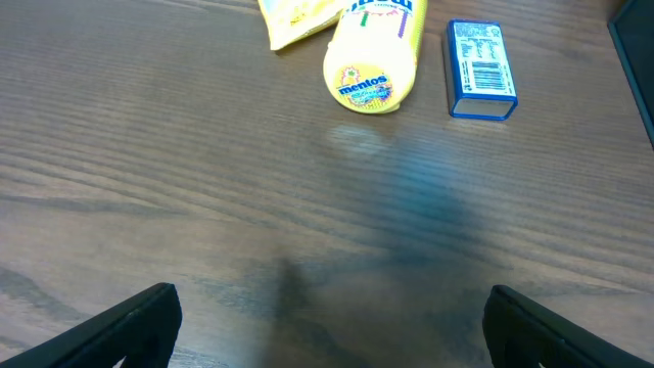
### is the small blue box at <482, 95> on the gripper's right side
Yes.

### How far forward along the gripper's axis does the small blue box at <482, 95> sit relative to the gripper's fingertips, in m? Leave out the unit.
0.144

